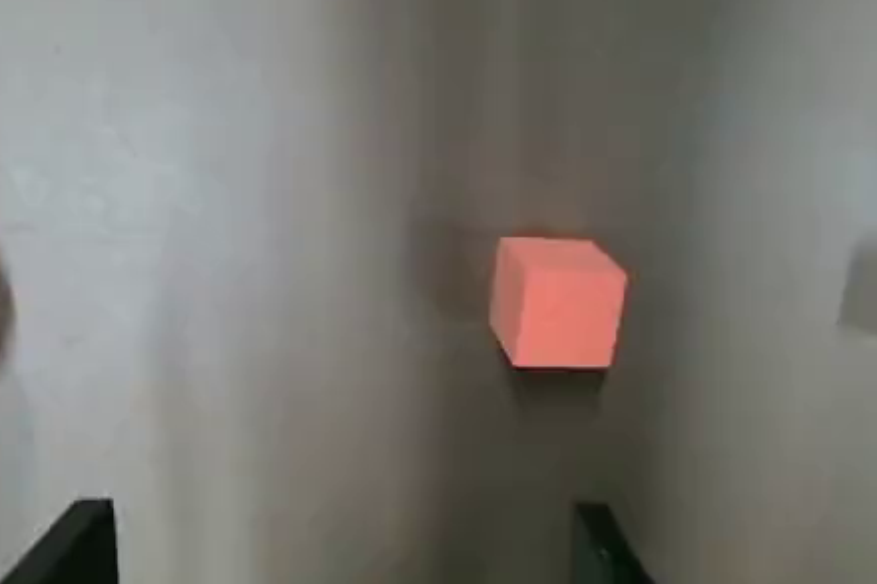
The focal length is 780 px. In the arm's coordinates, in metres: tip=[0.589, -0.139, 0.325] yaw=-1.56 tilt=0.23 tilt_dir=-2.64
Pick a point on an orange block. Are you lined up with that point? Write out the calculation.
Orange block: at (559, 299)
Spot straight below the gripper: (322, 172)
Error right in the image ≈ 0.129 m
Error up in the image ≈ -0.064 m
Image right, in the arm's axes = (cos(yaw), sin(yaw)) = (cos(-1.56), sin(-1.56)) = (0.011, -1.000)
Image up, in the arm's axes = (-sin(yaw), cos(yaw)) = (1.000, 0.011)
Move = error right × image right + error up × image up = 0.129 × (0.011, -1.000) + (-0.064) × (1.000, 0.011) = (-0.063, -0.130) m
Goal = tip + move = (0.589, -0.139) + (-0.063, -0.130) = (0.526, -0.269) m
Distance to move = √((-0.063)² + (-0.130)²) = 0.144 m
Lined up (within 0.02 m)? 0.144 ≥ 0.02, so no
